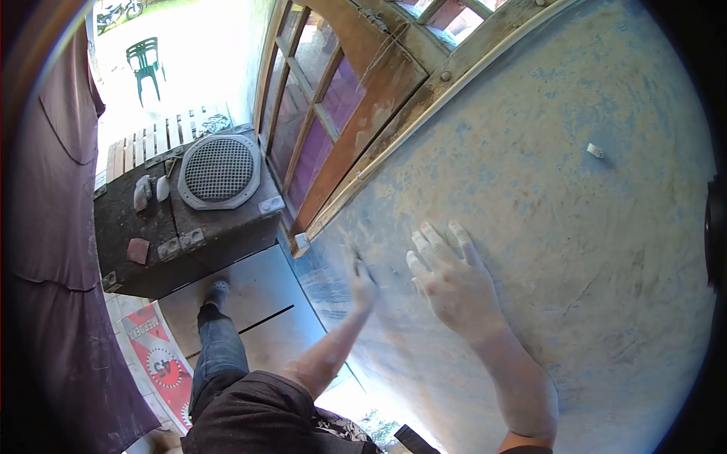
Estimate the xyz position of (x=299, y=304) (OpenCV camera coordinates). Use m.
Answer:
(-0.389, 0.398, 1.248)

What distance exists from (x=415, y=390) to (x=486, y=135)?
0.754 metres

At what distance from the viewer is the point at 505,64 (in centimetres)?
15.8

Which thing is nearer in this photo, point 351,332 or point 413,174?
point 413,174

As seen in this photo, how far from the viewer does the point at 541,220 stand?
19.7 cm

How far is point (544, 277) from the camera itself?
0.688ft

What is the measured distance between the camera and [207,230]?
65.5 cm

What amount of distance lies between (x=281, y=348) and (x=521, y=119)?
4.326ft

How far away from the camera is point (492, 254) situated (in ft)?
0.873

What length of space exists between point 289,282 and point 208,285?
1.595ft

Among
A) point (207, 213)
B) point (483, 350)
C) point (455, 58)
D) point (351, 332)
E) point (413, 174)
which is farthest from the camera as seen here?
point (207, 213)

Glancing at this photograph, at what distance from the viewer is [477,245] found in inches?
10.98

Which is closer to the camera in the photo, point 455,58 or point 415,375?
point 455,58

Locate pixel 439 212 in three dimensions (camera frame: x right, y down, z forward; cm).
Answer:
(10.0, -3.1, 31.7)

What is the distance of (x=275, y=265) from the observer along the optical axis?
125.7 cm

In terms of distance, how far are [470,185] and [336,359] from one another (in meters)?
0.396

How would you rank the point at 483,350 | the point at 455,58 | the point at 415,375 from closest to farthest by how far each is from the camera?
the point at 455,58 < the point at 483,350 < the point at 415,375

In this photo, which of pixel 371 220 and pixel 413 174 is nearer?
pixel 413 174

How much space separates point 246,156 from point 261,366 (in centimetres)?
98.3

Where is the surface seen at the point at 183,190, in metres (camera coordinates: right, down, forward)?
(-0.660, -0.157, 0.626)

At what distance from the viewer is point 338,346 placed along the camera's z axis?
43.3 cm

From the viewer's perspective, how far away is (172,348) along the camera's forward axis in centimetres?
82.2

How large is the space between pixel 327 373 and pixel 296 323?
897mm
